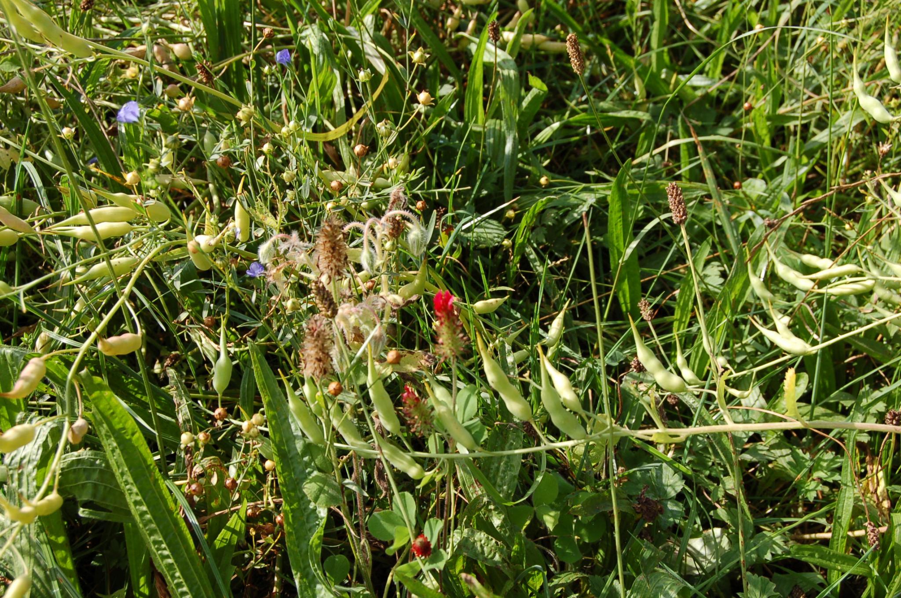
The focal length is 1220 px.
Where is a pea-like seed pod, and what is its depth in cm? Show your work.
Pixel: (557, 406)
Opposite edges: (538, 347), (575, 439)
Apparent size = √((575 − 538)² + (439 − 347)²) = 99 px
Physical size ≈ 5.1 cm
Depth = focal length × physical size / apparent size = 1220 × 5.1 / 99 = 62.8 cm
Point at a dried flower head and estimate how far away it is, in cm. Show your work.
Pixel: (448, 327)
Opposite edges: (442, 290), (452, 358)
Apparent size = √((452 − 442)² + (358 − 290)²) = 69 px
Physical size ≈ 3.4 cm
Depth = focal length × physical size / apparent size = 1220 × 3.4 / 69 = 60.1 cm
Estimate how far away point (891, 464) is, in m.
0.819
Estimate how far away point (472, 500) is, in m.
0.722
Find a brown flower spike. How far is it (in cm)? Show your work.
Pixel: (331, 249)
Opposite edges: (330, 215), (332, 279)
Apparent size = √((332 − 330)² + (279 − 215)²) = 64 px
Physical size ≈ 3.3 cm
Depth = focal length × physical size / apparent size = 1220 × 3.3 / 64 = 62.9 cm
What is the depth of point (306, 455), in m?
0.717
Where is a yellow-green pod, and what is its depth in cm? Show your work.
Pixel: (380, 398)
Opposite edges: (368, 349), (394, 433)
Apparent size = √((394 − 368)² + (433 − 349)²) = 88 px
Physical size ≈ 4.6 cm
Depth = focal length × physical size / apparent size = 1220 × 4.6 / 88 = 63.8 cm
